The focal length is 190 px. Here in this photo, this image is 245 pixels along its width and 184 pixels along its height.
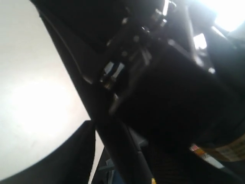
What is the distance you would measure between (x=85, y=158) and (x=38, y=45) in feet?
1.715

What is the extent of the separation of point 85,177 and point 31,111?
1.114 feet

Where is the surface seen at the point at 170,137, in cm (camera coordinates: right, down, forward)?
(2.2, 2.5, 8.7)

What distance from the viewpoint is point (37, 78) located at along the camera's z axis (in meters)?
0.461

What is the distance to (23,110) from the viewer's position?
14.67 inches

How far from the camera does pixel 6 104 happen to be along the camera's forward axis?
0.346m

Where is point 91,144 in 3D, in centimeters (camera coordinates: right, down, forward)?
(-1.7, 3.4, 10.5)

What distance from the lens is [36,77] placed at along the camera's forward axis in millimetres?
461

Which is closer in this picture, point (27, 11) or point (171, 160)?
point (171, 160)

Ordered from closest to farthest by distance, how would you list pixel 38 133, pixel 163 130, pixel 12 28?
pixel 163 130
pixel 38 133
pixel 12 28

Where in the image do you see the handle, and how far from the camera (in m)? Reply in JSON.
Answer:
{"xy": [115, 141], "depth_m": 0.106}

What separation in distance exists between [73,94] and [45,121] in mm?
168

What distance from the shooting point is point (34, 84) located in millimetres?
441

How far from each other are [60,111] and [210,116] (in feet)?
1.440

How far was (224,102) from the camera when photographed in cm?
8.0

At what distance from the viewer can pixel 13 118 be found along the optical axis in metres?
0.342

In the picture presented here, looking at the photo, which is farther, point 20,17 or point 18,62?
point 20,17

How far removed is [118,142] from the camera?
0.106 metres
